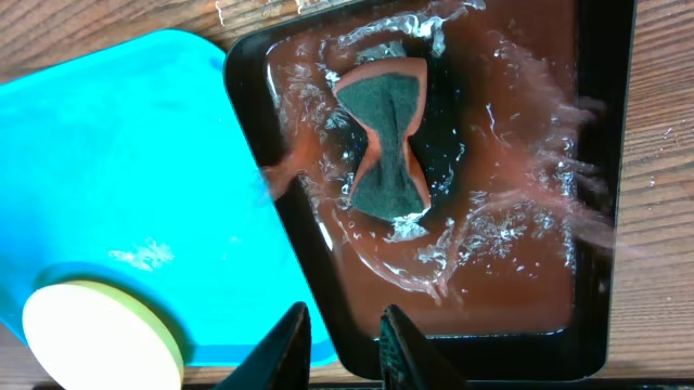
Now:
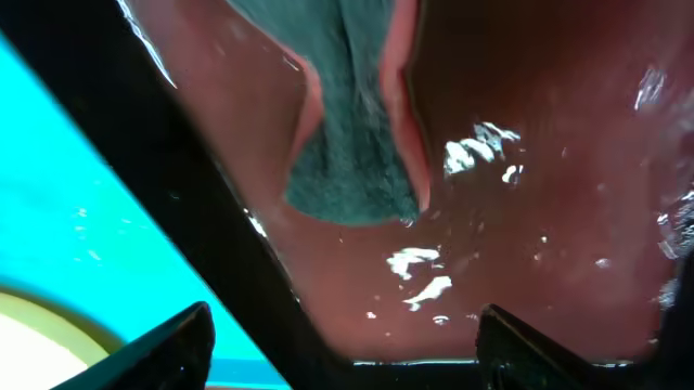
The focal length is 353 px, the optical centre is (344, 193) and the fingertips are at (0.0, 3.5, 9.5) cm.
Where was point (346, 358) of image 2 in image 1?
[365, 334]
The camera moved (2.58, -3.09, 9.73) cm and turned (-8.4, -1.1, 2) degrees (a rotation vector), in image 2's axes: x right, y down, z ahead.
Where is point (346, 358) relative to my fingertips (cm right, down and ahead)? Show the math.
In image 1: (365, 334)
Lens distortion: small
With the camera's turn undone = (365, 334) rotated by (8.4, 1.1, -2) degrees = (375, 276)
Parallax in y = 276 - 358 = -82 px
Pixels from centre = 276 - 193 = 83 px
Depth = (focal length · move down - pixels from centre · move ahead) / parallax = (353 · (-3.09) - 83 · 9.73) / (-82) = (-1090.77 - 807.59) / (-82) = -1898.36 / (-82) = 23.2 cm
Right of the camera = (x - centre x) · depth / focal length = (346 - 344) · 23.2 / 353 = 0.1 cm
Down from the camera = (y - centre y) · depth / focal length = (358 - 193) · 23.2 / 353 = 10.8 cm
Offset = (right, down, depth) - fingertips = (0.1, 10.8, 23.2) - (0.0, 3.5, 9.5) = (0.1, 7.3, 13.7) cm
Is that point where the fingertips would close? no
